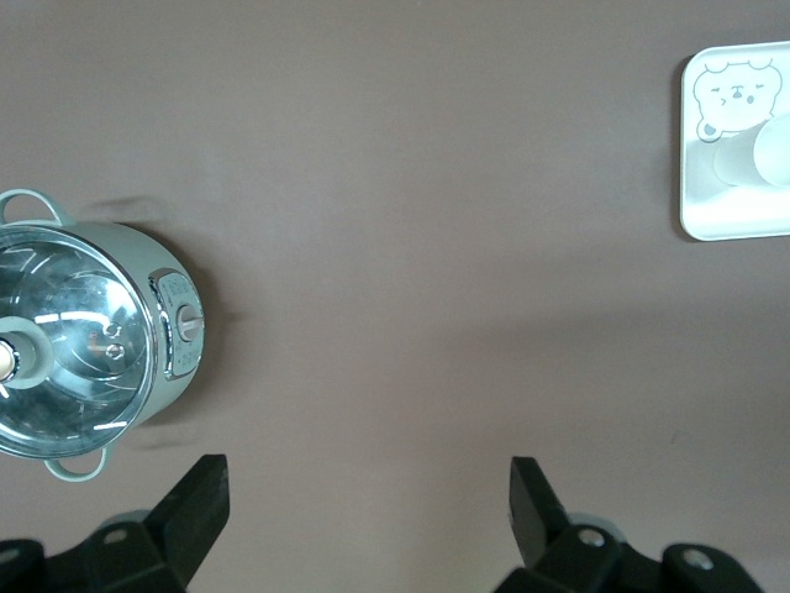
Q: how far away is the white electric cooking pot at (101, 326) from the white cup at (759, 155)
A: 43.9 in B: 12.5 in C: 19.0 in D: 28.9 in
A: D
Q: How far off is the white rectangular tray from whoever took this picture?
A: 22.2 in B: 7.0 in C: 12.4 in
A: A
